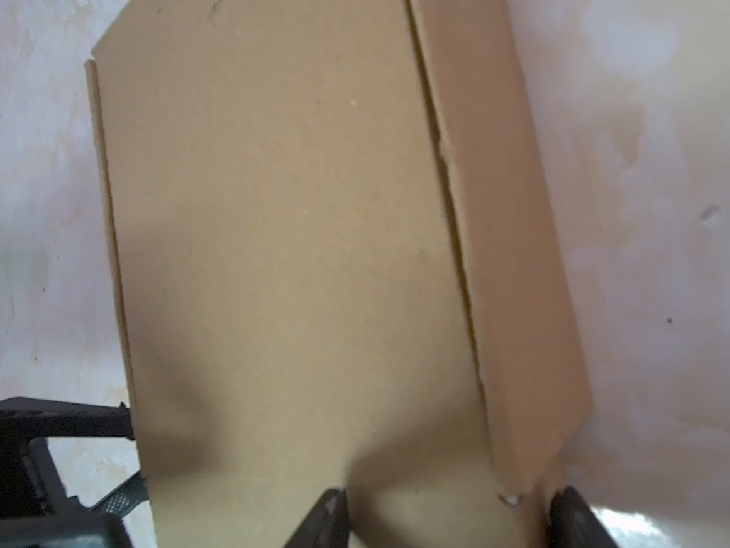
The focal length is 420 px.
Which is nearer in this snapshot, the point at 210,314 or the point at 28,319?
the point at 210,314

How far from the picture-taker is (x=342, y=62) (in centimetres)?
9.2

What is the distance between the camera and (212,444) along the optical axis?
0.452 ft

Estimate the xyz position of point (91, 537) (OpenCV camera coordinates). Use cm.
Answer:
(-6.3, 5.9, 11.6)

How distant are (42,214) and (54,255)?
41mm

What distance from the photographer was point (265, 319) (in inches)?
4.54

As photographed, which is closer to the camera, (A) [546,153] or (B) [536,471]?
(B) [536,471]

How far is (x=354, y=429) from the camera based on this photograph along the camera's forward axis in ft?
0.313

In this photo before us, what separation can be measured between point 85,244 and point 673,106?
0.380 metres

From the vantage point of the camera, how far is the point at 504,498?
0.073m

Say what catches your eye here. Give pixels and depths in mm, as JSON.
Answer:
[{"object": "box", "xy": [291, 219], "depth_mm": 106}]

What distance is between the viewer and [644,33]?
93mm

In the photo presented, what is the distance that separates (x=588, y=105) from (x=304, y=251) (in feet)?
0.268

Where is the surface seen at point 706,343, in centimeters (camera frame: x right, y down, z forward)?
(8.0, 1.5, 8.6)

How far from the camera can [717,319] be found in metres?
0.085

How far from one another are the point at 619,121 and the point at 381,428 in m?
0.091

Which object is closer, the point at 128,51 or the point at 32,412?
the point at 128,51

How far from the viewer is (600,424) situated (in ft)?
0.344
